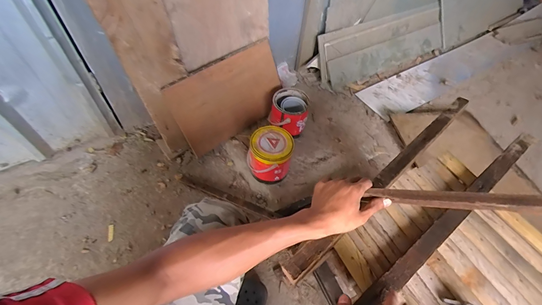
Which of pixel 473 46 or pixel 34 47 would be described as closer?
pixel 34 47

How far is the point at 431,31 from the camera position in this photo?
1.518 meters

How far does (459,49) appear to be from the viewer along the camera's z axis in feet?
5.280

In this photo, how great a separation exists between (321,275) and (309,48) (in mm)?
1017

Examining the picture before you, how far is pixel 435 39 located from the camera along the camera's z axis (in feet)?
5.084

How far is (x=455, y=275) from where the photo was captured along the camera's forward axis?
450 millimetres

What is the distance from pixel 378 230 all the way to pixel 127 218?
31.26 inches

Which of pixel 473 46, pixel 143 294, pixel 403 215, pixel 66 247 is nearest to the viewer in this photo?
pixel 143 294

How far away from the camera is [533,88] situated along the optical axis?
1.434 metres

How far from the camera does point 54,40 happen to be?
28.53 inches

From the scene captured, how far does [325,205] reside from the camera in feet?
1.417

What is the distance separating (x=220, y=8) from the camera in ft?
2.907

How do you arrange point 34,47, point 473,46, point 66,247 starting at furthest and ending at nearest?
point 473,46 → point 66,247 → point 34,47

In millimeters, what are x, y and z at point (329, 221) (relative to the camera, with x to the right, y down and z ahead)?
(94, 110, 419)

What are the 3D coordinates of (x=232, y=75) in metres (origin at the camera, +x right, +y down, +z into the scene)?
(-0.145, -0.289, 0.982)

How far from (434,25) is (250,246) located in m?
1.722

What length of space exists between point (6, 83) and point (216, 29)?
0.623 metres

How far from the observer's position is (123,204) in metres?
0.914

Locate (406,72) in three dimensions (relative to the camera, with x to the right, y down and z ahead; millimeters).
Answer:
(736, -434, 1429)

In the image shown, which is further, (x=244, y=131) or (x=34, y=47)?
(x=244, y=131)

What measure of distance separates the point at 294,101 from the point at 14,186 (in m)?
1.035

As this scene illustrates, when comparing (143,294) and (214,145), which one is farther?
(214,145)

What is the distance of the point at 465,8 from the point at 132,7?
1860 mm
